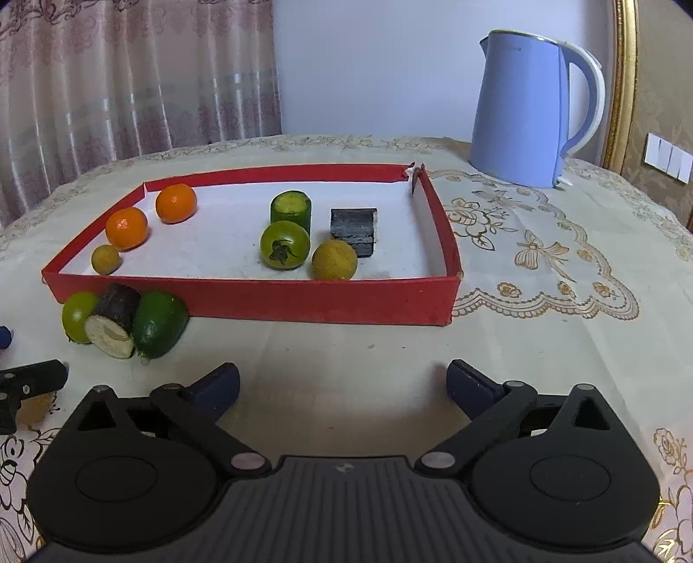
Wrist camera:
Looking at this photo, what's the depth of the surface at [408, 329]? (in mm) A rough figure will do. 182 mm
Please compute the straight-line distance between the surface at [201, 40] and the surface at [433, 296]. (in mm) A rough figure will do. 1205 mm
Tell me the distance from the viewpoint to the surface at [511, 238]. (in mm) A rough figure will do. 265 mm
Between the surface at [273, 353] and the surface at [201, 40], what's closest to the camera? the surface at [273, 353]
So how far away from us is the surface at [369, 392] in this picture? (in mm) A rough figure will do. 149 mm
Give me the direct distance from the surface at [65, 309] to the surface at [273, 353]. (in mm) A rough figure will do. 149 mm
